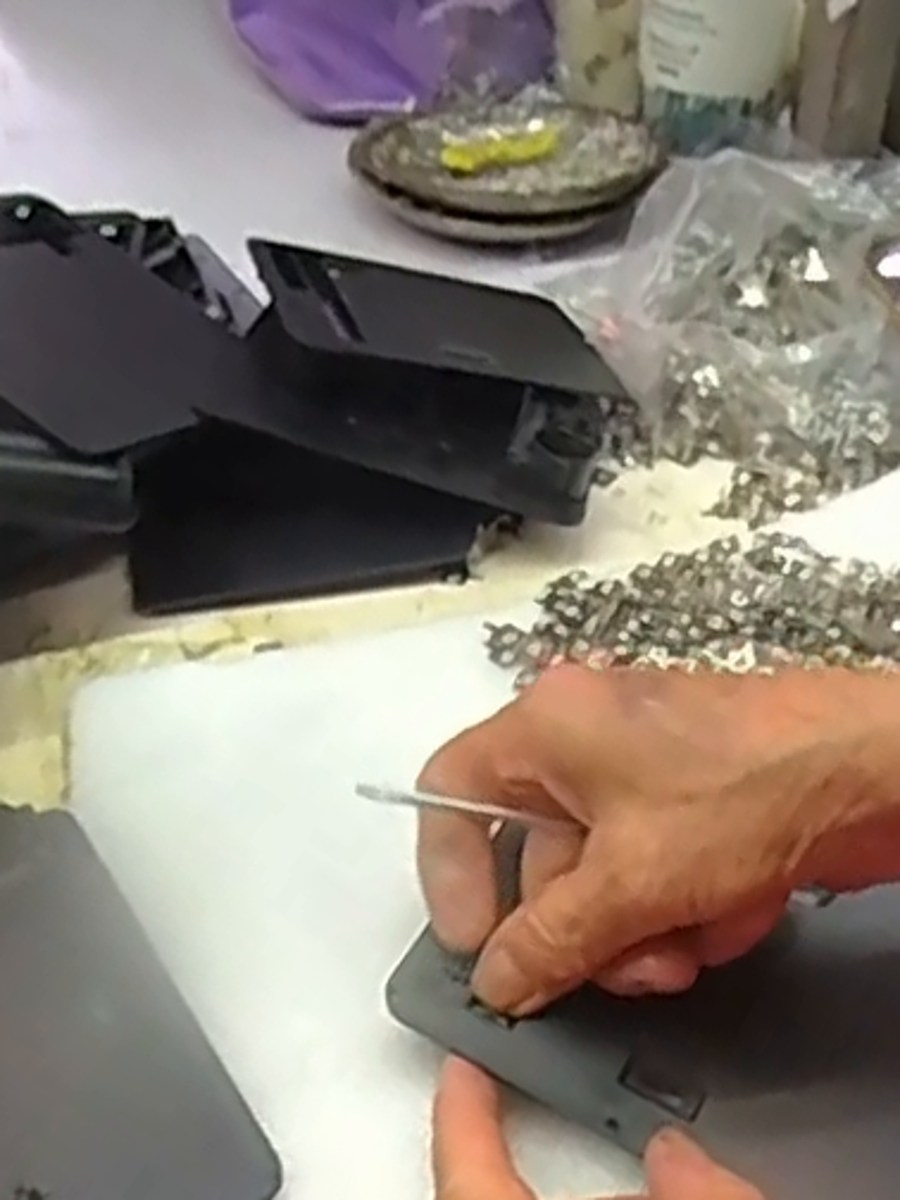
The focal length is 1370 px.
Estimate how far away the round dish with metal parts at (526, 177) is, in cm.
66.8
